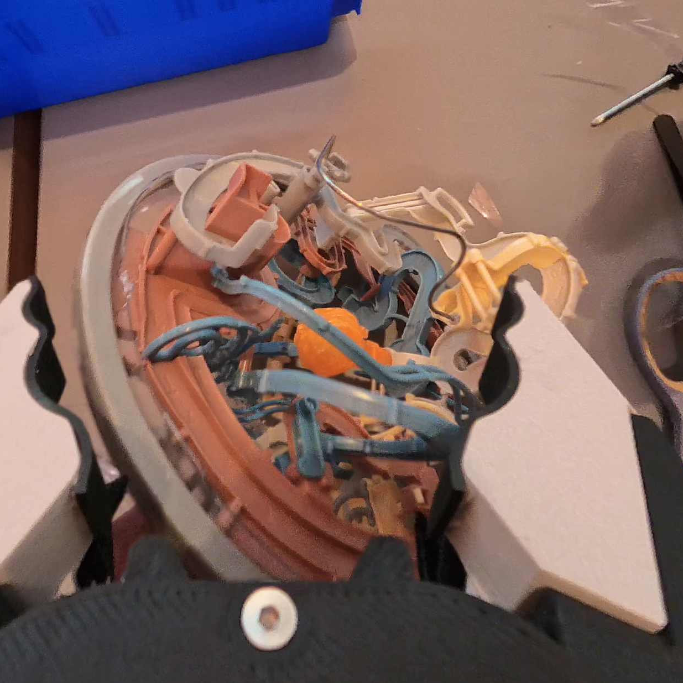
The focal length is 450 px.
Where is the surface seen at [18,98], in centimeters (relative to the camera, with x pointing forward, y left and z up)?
(25.7, 21.8, 16.4)

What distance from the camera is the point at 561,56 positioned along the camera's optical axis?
31.0 cm

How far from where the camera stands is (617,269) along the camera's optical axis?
0.972ft

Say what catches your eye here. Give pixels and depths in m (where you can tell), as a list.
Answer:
- clear plastic maze ball [179, 382]
- beige table [460, 37]: 0.306 m
- black-handled screwdriver [673, 72]: 0.306 m

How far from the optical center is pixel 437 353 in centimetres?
17.2

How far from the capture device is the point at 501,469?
7.6 cm

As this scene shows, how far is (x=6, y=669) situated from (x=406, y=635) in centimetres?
4.2

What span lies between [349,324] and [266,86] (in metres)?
0.216

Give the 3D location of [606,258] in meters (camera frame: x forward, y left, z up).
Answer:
(0.297, -0.155, 0.053)

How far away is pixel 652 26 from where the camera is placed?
1.042 feet

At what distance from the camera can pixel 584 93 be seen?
0.309 m

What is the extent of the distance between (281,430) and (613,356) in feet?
0.773

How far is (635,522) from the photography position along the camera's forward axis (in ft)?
0.236

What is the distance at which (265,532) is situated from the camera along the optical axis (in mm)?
111
